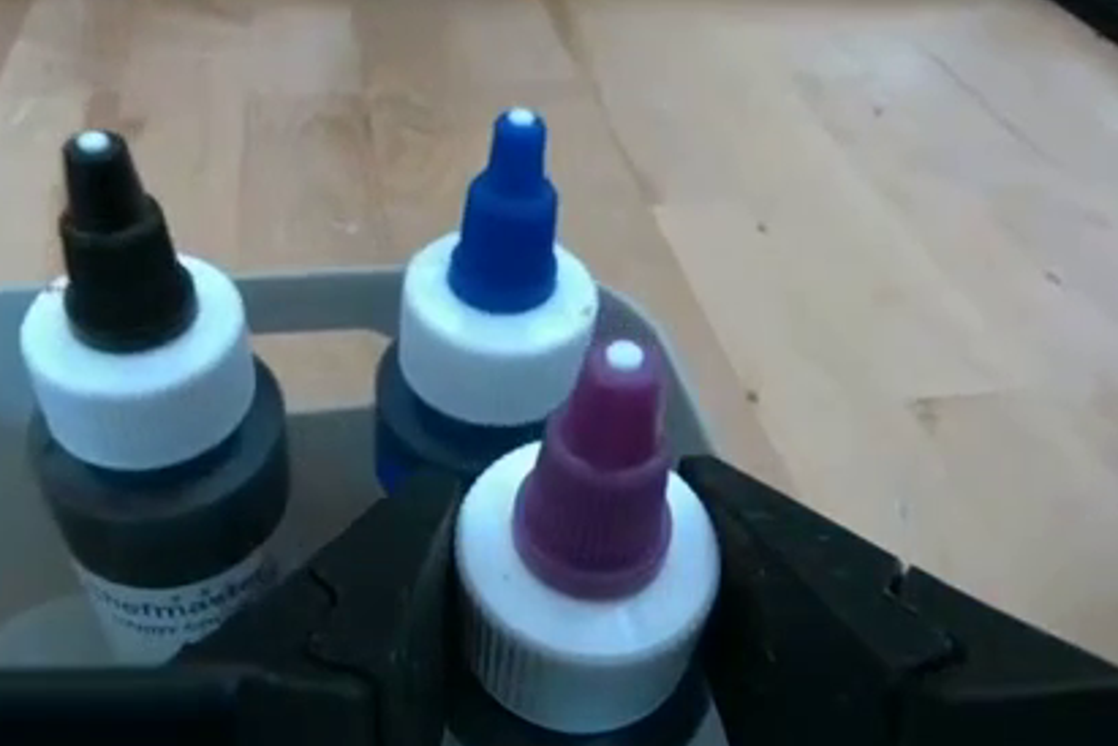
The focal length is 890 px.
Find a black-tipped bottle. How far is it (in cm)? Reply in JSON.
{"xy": [159, 431], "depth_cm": 10.9}
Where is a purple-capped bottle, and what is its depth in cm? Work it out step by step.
Pixel: (586, 543)
Opposite edges: (461, 580), (717, 587)
Size in pixels = sqrt((717 - 461)**2 + (587 - 580)**2) = 256 px
Real size ~ 2.5 cm
Distance = focal length * real size / size in pixels = 890 * 2.5 / 256 = 8.7 cm
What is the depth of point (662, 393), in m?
0.075
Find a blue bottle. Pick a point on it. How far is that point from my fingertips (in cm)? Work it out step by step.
Where the fingertips would meet: pixel (572, 495), depth ~ 10.9 cm
Blue bottle: pixel (485, 358), depth ~ 11.4 cm
Forward = object depth - fingertip depth = 11.4 - 10.9 = 0.5 cm
Right of the fingertips ~ -1.1 cm
Down from the fingertips ~ -1.7 cm
Distance = sqrt(forward**2 + right**2 + down**2) = sqrt(0.5**2 + (-1.1)**2 + (-1.7)**2) = 2.1 cm
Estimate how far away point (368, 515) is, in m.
0.087
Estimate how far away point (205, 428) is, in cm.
11.2
